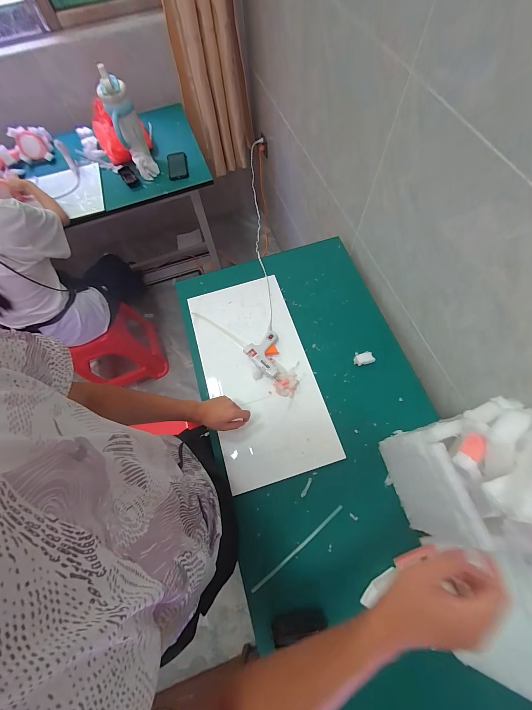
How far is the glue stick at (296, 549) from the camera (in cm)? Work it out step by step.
Edges: (251, 593), (342, 506)
Physical size ~ 29.2 cm
Size in pixels = sqrt((342 - 251)**2 + (593 - 506)**2) = 126 px
Focal length ~ 270 px
Distance from the camera = focal length * physical size / size in pixels = 270 * 29.2 / 126 = 62.6 cm
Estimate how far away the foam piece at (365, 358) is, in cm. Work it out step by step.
Edges: (353, 361), (375, 358)
Physical size ~ 6.5 cm
Size in pixels = sqrt((375 - 353)**2 + (361 - 358)**2) = 22 px
Distance from the camera = focal length * physical size / size in pixels = 270 * 6.5 / 22 = 79.8 cm
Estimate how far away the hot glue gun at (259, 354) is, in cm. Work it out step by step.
Edges: (271, 330), (271, 379)
Physical size ~ 14.1 cm
Size in pixels = 379 - 330 = 49 px
Distance from the camera = focal length * physical size / size in pixels = 270 * 14.1 / 49 = 77.7 cm
